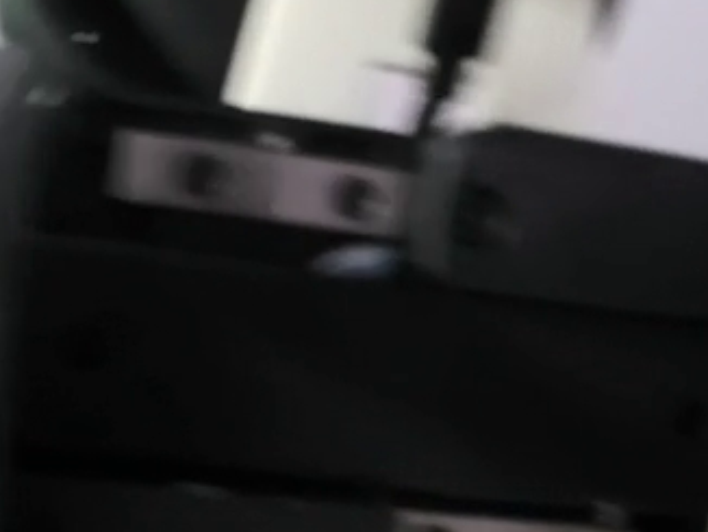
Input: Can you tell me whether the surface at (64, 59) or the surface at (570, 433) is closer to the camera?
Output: The surface at (570, 433).
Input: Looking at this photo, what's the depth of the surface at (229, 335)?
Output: About 0.124 m from the camera.
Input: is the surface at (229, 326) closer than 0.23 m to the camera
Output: yep
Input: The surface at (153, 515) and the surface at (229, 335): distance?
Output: About 0.022 m.
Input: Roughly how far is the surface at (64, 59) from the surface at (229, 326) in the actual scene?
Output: Looks like 0.105 m.
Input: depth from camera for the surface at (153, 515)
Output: Approximately 0.123 m.
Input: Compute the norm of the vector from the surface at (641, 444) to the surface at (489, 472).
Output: Approximately 0.019 m.
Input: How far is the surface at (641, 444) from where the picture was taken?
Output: Maybe 0.131 m.
